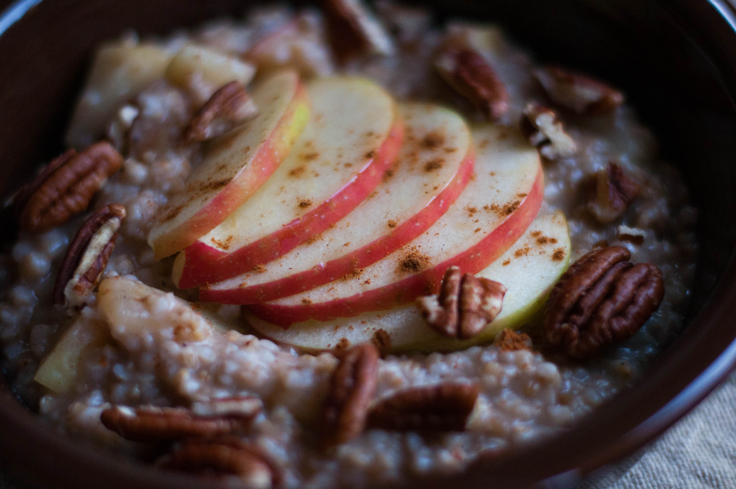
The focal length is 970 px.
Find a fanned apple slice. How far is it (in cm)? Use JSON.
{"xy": [407, 319], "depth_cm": 19.9}
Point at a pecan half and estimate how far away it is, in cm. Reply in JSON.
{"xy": [168, 423], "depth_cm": 17.6}
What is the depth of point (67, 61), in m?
0.240
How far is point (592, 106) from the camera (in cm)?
23.6
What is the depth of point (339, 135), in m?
0.223
